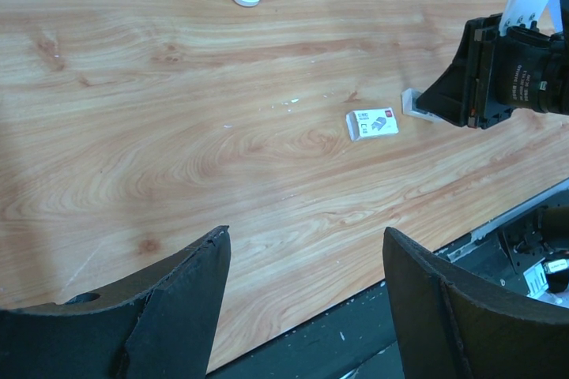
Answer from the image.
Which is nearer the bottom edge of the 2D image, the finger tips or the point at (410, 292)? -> the point at (410, 292)
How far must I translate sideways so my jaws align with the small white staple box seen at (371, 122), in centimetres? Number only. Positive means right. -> 6.9
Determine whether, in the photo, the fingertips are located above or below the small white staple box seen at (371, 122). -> below
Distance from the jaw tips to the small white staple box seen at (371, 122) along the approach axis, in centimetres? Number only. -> 21.4
